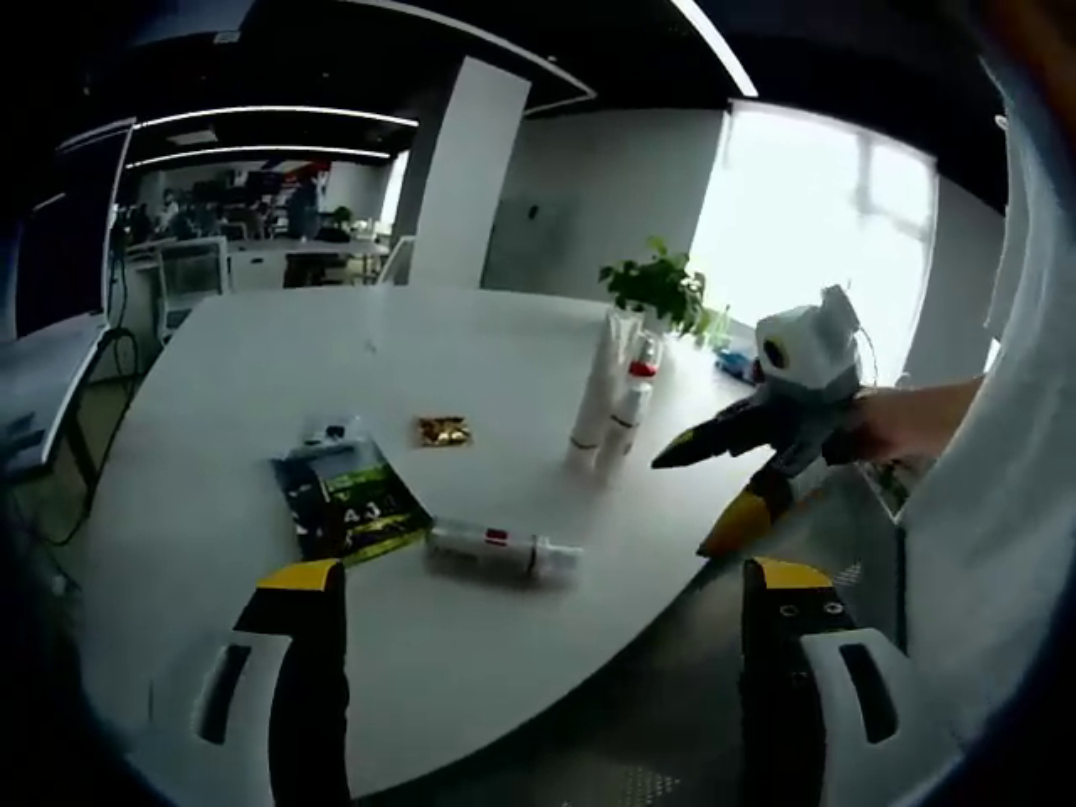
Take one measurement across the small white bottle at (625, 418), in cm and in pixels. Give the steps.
Actual span ≈ 13.6 cm
Edges: (604, 477), (646, 364)
Span in the image = √((646 − 604)² + (477 − 364)²) = 121 px
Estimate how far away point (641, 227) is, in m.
2.632
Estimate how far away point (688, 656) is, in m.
0.210
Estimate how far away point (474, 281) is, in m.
3.172
